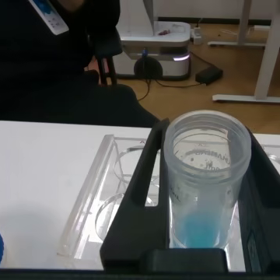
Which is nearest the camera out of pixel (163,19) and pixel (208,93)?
pixel (208,93)
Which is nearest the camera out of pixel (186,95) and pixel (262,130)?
pixel (262,130)
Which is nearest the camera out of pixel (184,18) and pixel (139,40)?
pixel (139,40)
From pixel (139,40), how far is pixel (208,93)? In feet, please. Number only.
1.9
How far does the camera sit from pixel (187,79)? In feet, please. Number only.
5.9
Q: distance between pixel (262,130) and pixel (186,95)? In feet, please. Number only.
1.8
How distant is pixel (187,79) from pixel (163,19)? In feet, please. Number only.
4.9
